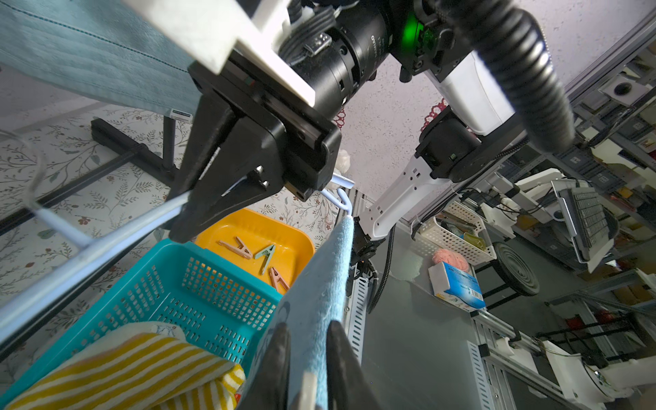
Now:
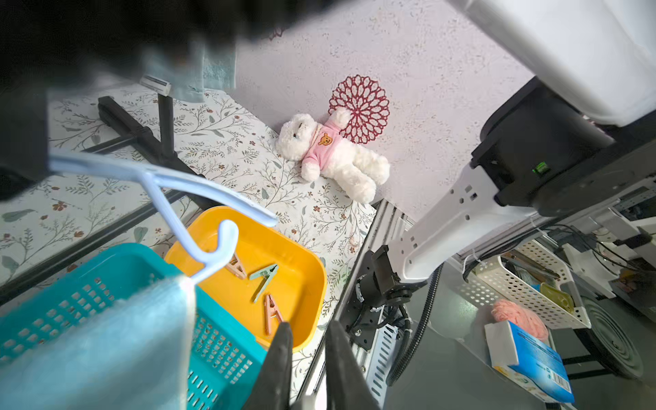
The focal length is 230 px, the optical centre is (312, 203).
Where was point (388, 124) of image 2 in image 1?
[345, 124]
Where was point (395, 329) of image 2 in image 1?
[366, 280]
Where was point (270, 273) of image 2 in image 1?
[270, 251]
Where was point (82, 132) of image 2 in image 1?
[81, 153]
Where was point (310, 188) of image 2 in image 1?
hidden
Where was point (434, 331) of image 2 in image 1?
[394, 277]
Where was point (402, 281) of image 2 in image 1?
[372, 239]
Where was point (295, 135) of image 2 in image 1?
hidden
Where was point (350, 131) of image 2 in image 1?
hidden
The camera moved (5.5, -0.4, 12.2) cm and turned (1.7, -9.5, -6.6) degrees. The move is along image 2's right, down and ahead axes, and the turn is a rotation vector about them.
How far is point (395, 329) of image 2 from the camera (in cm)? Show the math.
In image 1: (366, 280)
Lens distortion: small, but non-square pixels can throw off triangulation
Estimated depth ≈ 46.3 cm
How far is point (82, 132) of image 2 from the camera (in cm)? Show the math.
In image 1: (81, 153)
Lens distortion: small
With the camera's turn undone = (81, 153) rotated by (-1.7, 9.5, 6.6) degrees = (154, 146)
Parallax in x = 154 - 82 = 72 px
Pixels from centre = 154 - 312 = -158 px
Depth = (focal length · move right - pixels from centre · move ahead) / parallax = (230 · 5.5 - (-158) · 12.2) / 72 = (1265 - (-1927.6)) / 72 = 3192.6 / 72 = 44.3 cm
